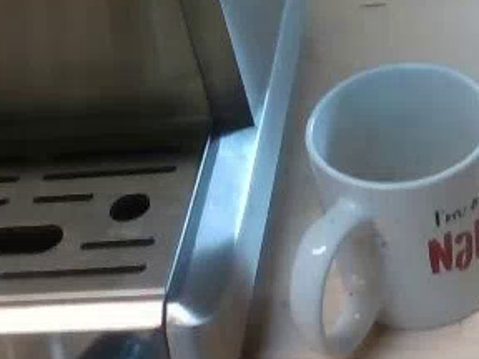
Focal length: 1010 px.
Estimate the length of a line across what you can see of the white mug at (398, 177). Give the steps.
Actual size ≈ 12.1 cm
Edges: (398, 63), (398, 328)
Size in pixels = 328 - 63 = 265 px
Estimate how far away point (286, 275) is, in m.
0.504
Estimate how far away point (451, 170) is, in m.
0.407
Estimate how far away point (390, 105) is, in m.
0.470
